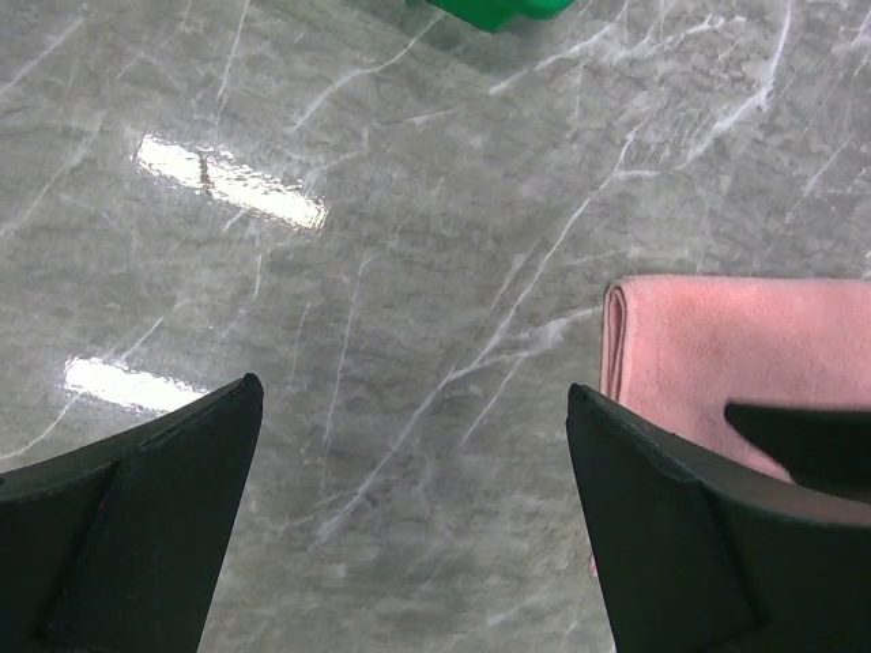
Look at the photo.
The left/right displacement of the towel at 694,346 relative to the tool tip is 6.0 in right.
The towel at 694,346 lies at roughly 11.9 in from the camera.
